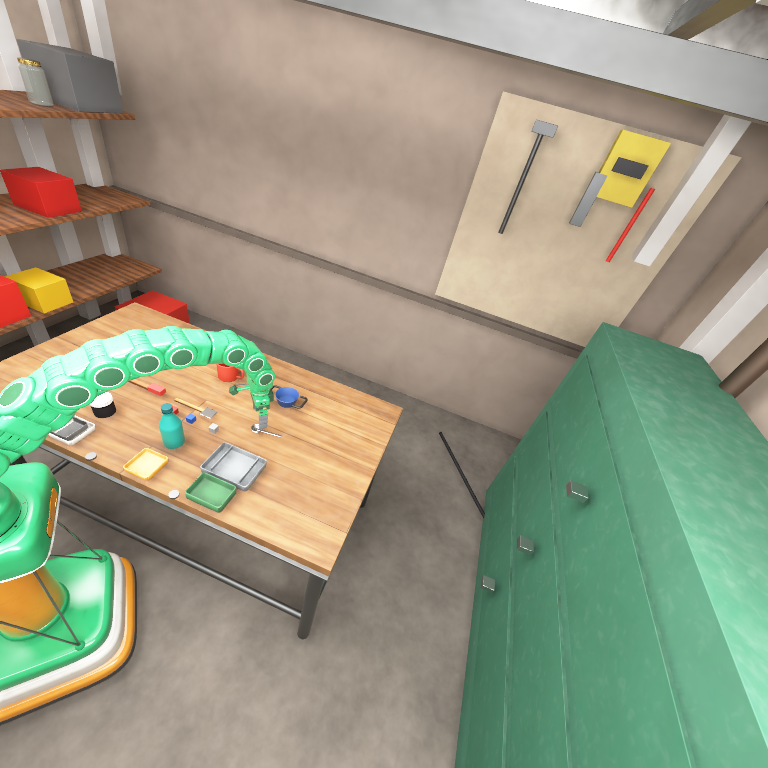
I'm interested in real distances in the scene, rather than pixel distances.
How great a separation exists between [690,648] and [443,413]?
233.8cm

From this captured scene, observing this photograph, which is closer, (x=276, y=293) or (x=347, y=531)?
(x=347, y=531)

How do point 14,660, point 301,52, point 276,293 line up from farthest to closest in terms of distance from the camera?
point 276,293 → point 301,52 → point 14,660

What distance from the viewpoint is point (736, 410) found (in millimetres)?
1264

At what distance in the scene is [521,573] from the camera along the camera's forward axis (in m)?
1.45

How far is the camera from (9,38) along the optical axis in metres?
1.92

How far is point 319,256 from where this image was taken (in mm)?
2616

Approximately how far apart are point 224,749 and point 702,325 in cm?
261.8

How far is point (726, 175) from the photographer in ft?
5.54

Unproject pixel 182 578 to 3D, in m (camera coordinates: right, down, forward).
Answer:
(-0.943, 0.911, 1.686)

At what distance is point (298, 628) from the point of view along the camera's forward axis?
1569 millimetres

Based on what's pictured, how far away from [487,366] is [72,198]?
281.7 centimetres

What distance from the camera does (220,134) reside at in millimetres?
2356

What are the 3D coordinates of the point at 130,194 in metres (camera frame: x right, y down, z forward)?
(-1.794, -1.341, 2.550)

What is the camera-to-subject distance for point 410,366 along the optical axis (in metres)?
2.90

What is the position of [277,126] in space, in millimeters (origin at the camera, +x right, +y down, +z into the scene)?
(-657, -1589, 2222)

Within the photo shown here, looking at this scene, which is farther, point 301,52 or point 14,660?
point 301,52

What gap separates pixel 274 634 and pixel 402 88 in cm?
277.5

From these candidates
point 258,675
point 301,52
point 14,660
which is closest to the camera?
point 14,660

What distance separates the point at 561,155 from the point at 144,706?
3.02 meters

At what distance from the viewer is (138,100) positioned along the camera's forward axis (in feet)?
7.88

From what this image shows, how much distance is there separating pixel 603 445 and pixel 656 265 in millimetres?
1364

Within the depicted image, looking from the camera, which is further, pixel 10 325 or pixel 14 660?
pixel 10 325
